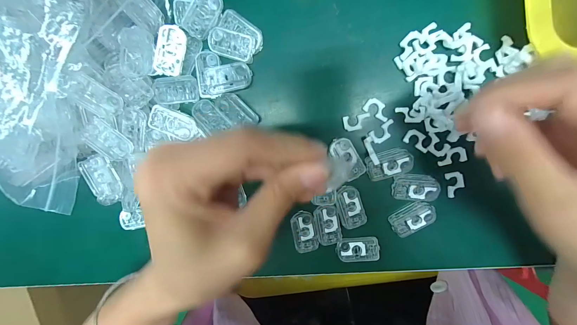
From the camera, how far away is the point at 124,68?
194 mm

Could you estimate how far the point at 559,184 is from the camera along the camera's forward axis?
0.351ft

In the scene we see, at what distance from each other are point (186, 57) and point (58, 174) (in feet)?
0.463

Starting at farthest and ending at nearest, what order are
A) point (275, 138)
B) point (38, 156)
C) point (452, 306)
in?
point (452, 306), point (38, 156), point (275, 138)

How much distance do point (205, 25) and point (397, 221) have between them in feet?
0.735

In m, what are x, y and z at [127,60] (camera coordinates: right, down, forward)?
(-0.124, -0.078, 0.194)

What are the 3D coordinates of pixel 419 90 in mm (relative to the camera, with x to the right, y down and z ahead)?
(103, -56, 200)

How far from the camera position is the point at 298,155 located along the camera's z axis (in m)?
0.116

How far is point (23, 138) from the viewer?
0.176 meters

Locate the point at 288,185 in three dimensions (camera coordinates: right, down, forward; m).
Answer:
(0.000, 0.011, 0.124)

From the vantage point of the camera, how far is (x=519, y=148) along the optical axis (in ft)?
0.373

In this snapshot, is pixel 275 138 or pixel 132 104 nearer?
pixel 275 138

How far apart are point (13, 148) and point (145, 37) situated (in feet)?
0.400

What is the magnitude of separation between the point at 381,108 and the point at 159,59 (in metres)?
0.181

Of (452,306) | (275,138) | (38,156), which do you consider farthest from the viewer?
(452,306)

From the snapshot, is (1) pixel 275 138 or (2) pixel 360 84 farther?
(2) pixel 360 84

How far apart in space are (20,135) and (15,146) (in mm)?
11

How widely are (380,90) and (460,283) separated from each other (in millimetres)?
265

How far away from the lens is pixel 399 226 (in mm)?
219

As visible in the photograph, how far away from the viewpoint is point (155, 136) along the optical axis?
0.696ft

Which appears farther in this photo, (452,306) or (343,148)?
(452,306)

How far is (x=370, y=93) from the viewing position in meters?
0.205

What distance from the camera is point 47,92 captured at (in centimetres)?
16.5
